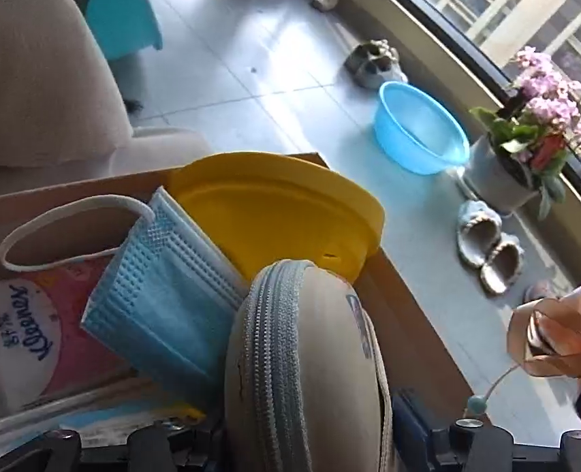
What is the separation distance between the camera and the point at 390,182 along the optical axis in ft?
4.524

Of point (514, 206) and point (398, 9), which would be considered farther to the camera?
point (398, 9)

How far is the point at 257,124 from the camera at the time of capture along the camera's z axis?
124.6 centimetres

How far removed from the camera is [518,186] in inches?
56.12

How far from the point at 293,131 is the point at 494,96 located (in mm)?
828

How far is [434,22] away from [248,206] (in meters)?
1.868

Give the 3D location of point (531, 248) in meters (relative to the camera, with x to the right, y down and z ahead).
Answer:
(0.792, 0.029, 1.551)

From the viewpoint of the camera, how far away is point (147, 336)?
0.388ft

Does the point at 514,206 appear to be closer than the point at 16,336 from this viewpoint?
No

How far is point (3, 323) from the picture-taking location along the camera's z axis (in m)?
0.162

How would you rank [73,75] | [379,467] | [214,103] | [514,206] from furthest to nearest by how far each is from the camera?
[514,206]
[214,103]
[73,75]
[379,467]

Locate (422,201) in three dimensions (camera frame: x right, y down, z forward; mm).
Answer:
(369, -101, 1400)

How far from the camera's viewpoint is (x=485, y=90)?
1.675 meters

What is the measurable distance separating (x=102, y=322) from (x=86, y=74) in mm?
129

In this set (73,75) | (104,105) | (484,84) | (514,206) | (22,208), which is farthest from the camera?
(484,84)

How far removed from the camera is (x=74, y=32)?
18.4 centimetres

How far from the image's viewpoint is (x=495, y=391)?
111.6 centimetres

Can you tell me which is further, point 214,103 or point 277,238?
point 214,103

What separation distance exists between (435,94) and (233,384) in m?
1.878

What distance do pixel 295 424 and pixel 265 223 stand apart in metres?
0.085

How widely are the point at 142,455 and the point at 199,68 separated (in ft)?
4.277

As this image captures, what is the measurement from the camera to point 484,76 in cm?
168.9

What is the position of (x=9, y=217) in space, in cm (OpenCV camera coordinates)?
(-9.5, -0.8, 15.5)
